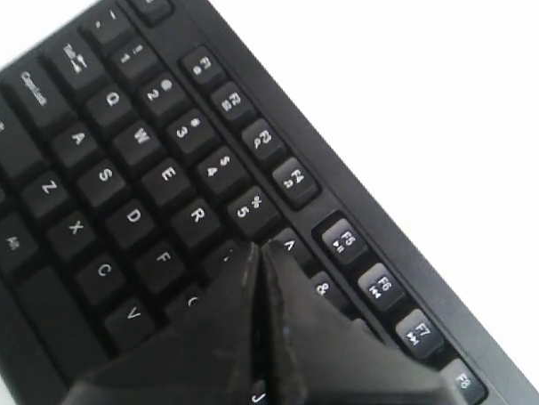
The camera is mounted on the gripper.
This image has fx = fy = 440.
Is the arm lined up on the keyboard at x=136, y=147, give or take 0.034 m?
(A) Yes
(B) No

(B)

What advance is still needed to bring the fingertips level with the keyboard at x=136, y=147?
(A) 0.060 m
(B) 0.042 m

(A)

